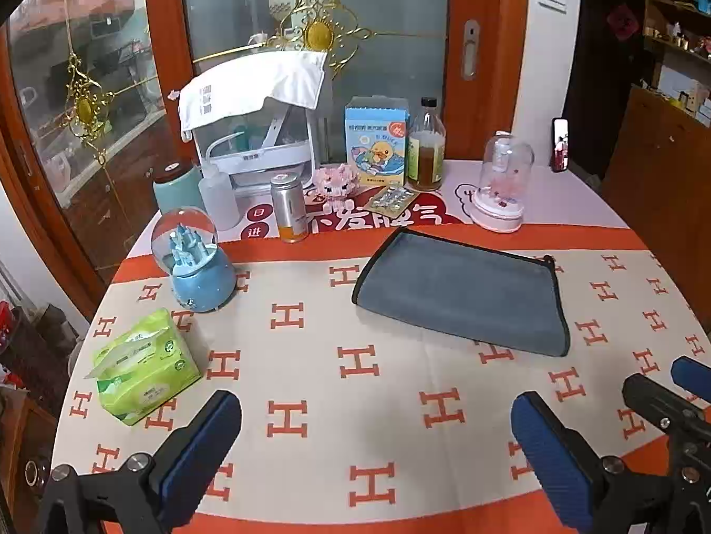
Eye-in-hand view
Looking at the blue snow globe and the white rack, what sits nearer the lens is the blue snow globe.
Of the two, the duck box and the can, the farther is the duck box.
From the viewpoint of this photo, the grey towel is 44.4 cm away.
To grasp the can, the gripper must open about 5.2 cm.
The estimated depth of the green tissue pack from the camera is 30.6 cm.
